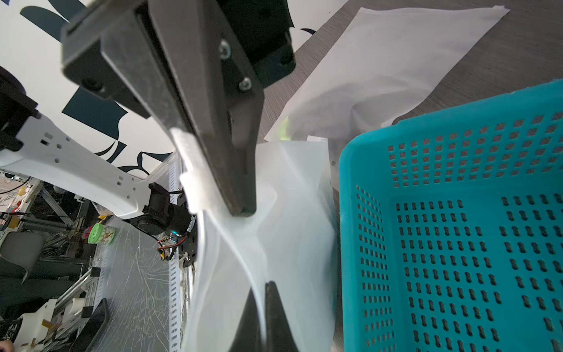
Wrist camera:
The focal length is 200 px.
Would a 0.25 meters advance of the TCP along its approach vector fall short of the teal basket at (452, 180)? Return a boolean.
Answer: false
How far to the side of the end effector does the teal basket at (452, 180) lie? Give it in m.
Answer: right: 0.211 meters
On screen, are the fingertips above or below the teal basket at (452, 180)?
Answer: below
